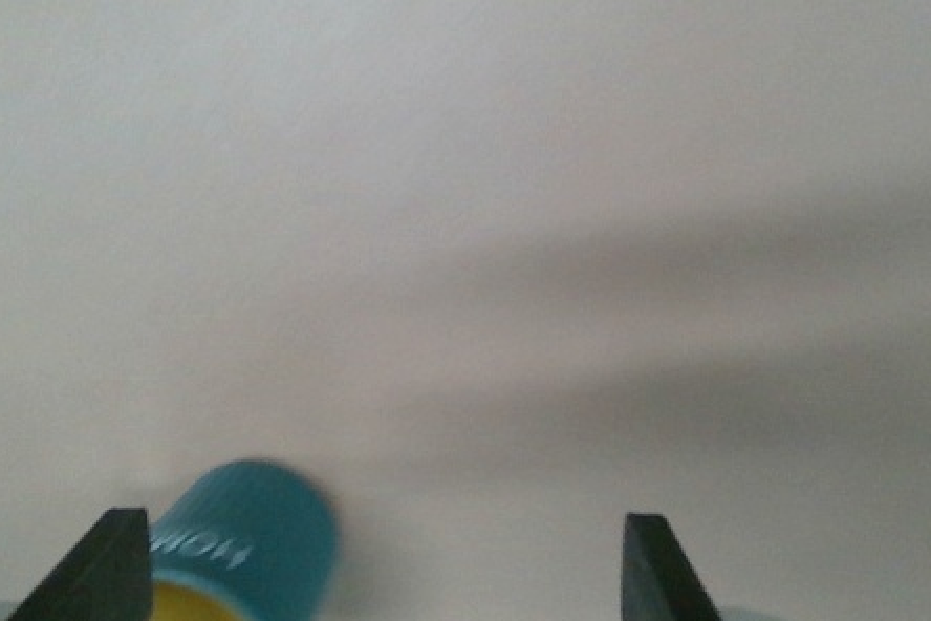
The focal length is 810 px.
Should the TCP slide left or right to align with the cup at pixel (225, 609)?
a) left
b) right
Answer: a)
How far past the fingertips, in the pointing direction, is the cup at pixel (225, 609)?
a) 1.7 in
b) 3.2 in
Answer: b)
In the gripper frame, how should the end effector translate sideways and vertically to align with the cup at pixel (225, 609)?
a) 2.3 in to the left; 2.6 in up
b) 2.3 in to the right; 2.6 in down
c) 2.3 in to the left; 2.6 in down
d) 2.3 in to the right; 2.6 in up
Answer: c)
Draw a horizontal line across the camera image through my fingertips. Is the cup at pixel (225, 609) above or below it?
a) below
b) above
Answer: a)
